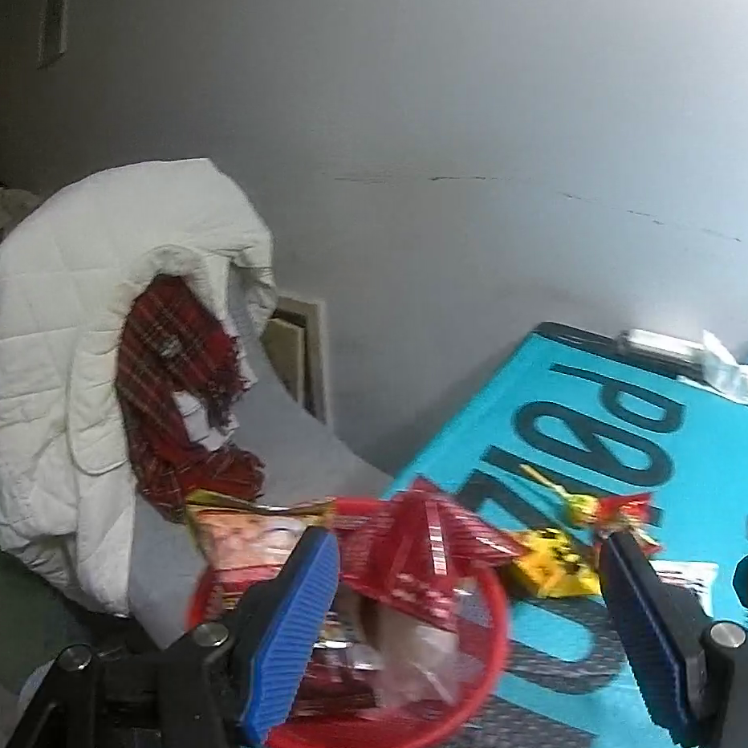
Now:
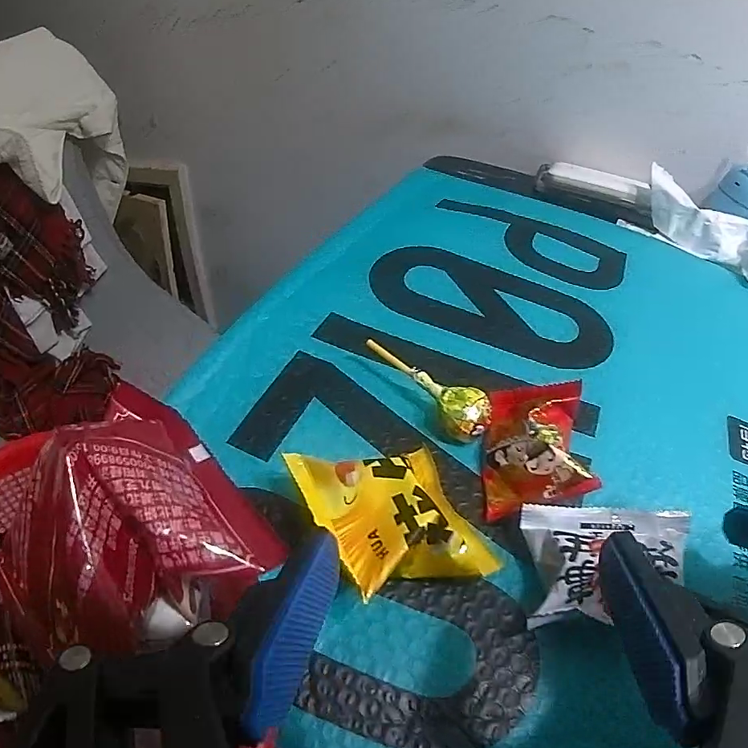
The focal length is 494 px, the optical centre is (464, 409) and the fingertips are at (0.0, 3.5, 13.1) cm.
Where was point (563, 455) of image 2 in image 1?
[641, 535]
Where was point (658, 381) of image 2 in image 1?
[703, 494]
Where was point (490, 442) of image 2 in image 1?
[597, 527]
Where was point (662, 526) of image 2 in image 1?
[698, 572]
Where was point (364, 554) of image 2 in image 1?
[538, 575]
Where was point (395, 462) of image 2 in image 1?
[549, 532]
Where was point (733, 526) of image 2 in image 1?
[743, 577]
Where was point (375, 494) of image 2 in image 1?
[542, 545]
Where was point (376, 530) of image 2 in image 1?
[542, 564]
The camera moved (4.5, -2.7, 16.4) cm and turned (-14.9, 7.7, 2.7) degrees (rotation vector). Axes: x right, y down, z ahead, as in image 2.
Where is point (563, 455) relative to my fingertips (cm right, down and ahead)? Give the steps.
Same point in image 1: (641, 535)
Lens distortion: too large to triangulate
Estimated depth: about 21.6 cm
Right of the camera = (x - centre x) * depth / focal length = (563 - 464) * 21.6 / 494 = 4.3 cm
Down from the camera = (y - centre y) * depth / focal length = (455 - 409) * 21.6 / 494 = 2.0 cm
Offset = (right, down, depth) - fingertips = (4.3, 2.0, 21.6) - (0.0, 3.5, 13.1) = (4.3, -1.5, 8.5) cm
Would closing now pinch that exact spot? no
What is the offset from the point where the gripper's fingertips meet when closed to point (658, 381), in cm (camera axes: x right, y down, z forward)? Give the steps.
Same point in image 1: (703, 494)
Lens distortion: too large to triangulate
Estimated depth: about 30.3 cm
Right of the camera: about 12.6 cm
Down from the camera: about -1.8 cm
Offset = (right, down, depth) - fingertips = (12.6, -1.8, 30.3) - (0.0, 3.5, 13.1) = (12.6, -5.3, 17.2) cm
Would closing now pinch that exact spot? no
